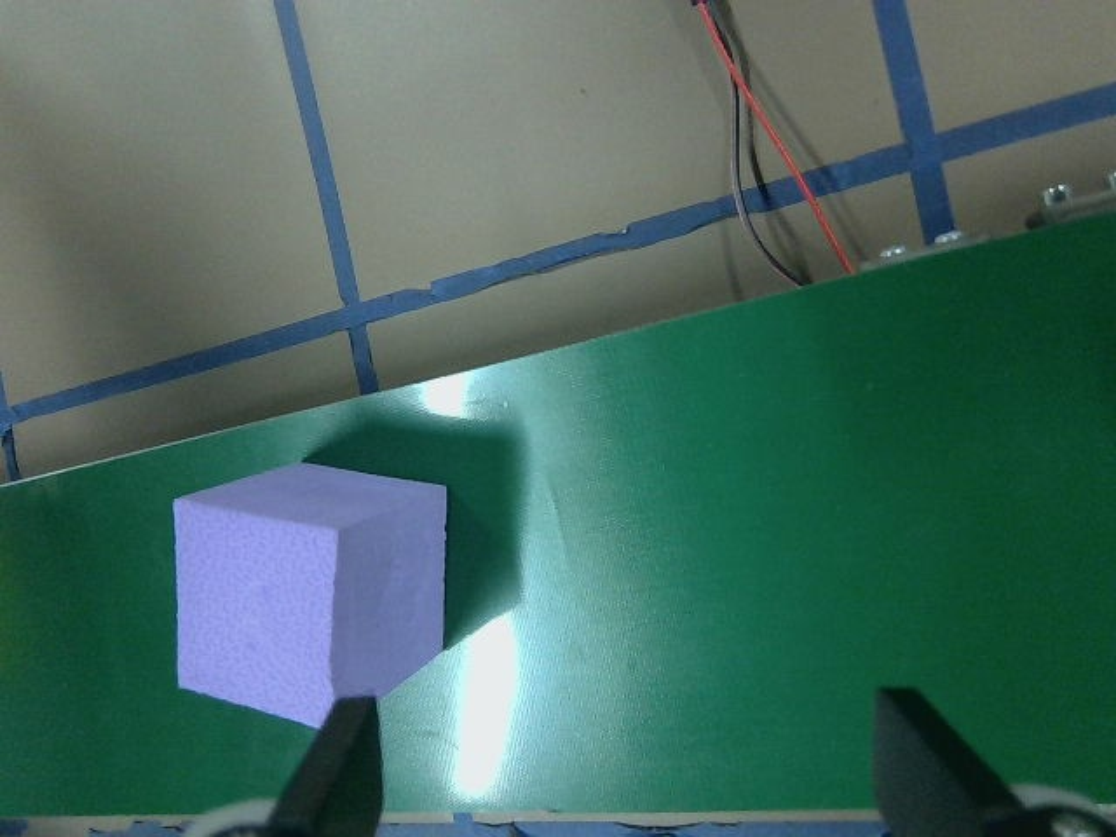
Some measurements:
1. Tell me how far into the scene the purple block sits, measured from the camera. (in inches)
9.1
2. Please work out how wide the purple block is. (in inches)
3.3
